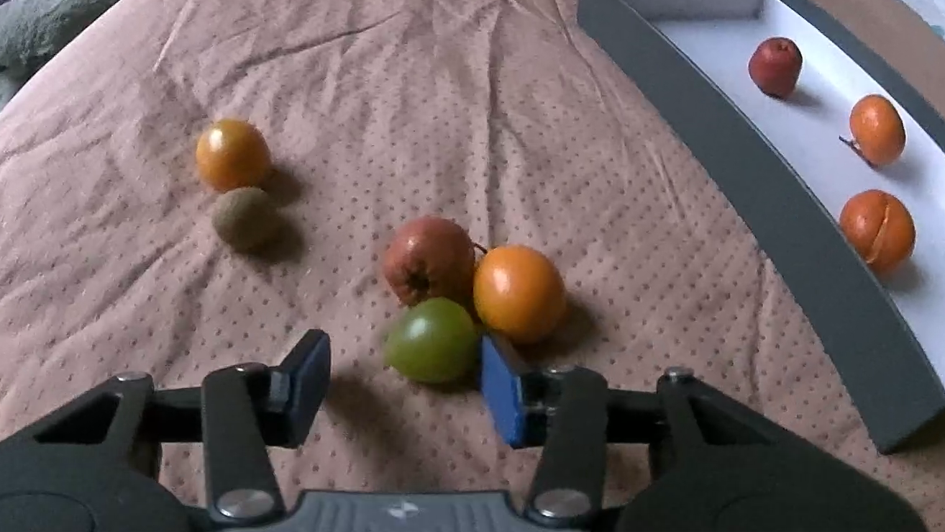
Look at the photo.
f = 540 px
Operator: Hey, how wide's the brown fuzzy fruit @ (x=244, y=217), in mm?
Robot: 26 millimeters
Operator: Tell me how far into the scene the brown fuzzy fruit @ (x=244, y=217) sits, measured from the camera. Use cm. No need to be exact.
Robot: 21 centimeters
